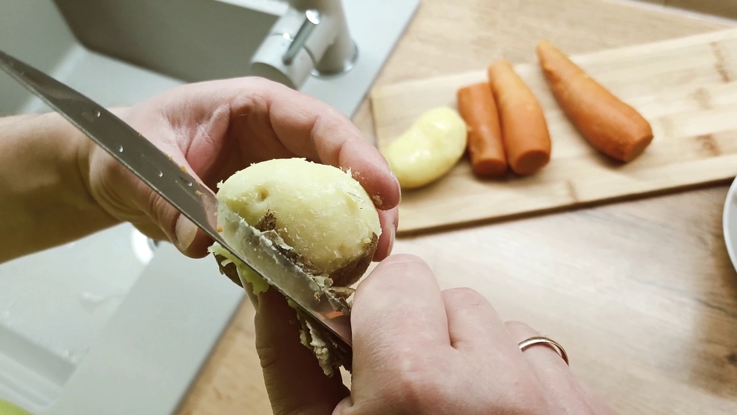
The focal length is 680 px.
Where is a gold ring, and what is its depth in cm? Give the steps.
Position in the image: (545, 343)
Edges: (523, 341), (568, 354)
Span in pixels = √((568 − 523)² + (354 − 341)²) = 47 px
Physical span ≈ 2.1 cm
Distance = focal length × physical span ÷ span in pixels = 680 × 2.1 ÷ 47 = 30.4 cm
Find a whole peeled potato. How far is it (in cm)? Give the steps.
Position in the image: (428, 147)
Edges: (397, 177), (460, 116)
Span in pixels = √((460 − 397)² + (177 − 116)²) = 88 px
Physical span ≈ 5.9 cm
Distance = focal length × physical span ÷ span in pixels = 680 × 5.9 ÷ 88 = 45.6 cm
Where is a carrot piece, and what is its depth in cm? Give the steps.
Position in the image: (593, 107)
Edges: (536, 48), (640, 153)
Span in pixels = √((640 − 536)² + (153 − 48)²) = 148 px
Physical span ≈ 9.9 cm
Distance = focal length × physical span ÷ span in pixels = 680 × 9.9 ÷ 148 = 45.5 cm
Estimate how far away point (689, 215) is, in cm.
42.3
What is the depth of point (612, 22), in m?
0.515
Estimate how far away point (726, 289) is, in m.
0.394
